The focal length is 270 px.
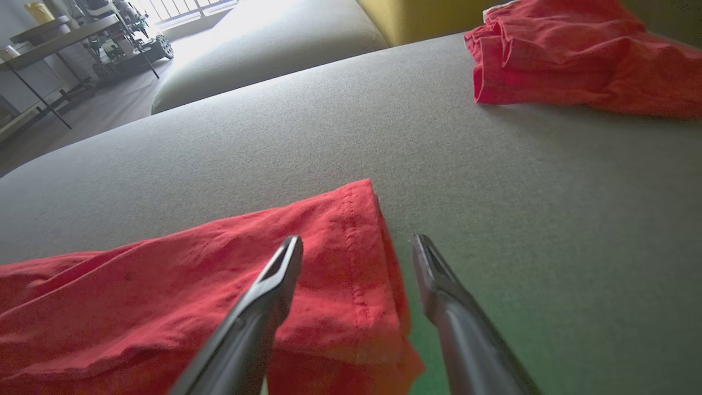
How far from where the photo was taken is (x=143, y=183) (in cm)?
25.3

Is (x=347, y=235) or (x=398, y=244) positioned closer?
(x=347, y=235)

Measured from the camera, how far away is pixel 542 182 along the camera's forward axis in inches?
6.64

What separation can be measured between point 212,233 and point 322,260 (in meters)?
0.08

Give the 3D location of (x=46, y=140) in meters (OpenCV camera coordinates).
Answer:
(-1.977, -0.368, 1.669)

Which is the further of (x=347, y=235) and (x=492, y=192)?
(x=492, y=192)

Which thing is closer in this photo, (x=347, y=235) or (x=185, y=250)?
(x=347, y=235)

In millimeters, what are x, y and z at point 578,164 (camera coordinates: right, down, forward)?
(147, -21, 172)

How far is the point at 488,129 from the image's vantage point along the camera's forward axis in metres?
0.21

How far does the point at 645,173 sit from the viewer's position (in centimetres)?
15.9

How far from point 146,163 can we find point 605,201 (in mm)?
380

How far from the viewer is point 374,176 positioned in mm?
197

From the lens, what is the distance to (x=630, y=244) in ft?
0.45

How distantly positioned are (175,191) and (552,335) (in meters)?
0.28

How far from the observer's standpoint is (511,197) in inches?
6.56

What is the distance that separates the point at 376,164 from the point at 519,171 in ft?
0.31

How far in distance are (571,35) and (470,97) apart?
0.08m

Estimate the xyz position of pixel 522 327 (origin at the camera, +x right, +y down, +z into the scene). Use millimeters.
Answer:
(82, 62, 127)

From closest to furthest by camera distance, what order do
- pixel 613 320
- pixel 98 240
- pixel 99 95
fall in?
pixel 613 320 < pixel 98 240 < pixel 99 95

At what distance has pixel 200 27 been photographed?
2878 millimetres

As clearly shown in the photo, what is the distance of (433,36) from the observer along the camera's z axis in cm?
51.4

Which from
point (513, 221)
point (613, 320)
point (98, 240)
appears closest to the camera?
point (613, 320)

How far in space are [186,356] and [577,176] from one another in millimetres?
236
